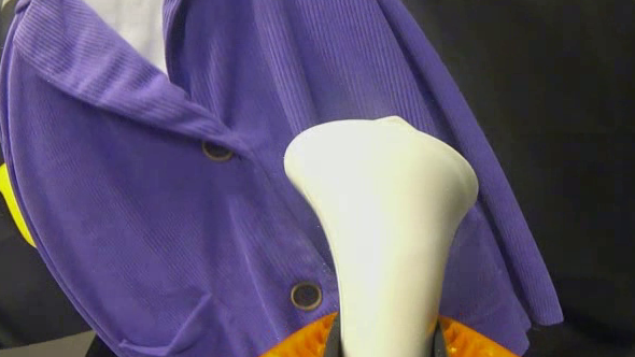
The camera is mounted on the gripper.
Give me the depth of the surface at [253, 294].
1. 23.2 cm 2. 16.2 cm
1
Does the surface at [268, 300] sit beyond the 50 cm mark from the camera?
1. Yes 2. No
2
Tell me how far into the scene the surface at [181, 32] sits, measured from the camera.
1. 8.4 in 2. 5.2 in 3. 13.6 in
1
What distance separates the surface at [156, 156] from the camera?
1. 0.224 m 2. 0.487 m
1
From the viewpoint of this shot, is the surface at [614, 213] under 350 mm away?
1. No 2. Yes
1
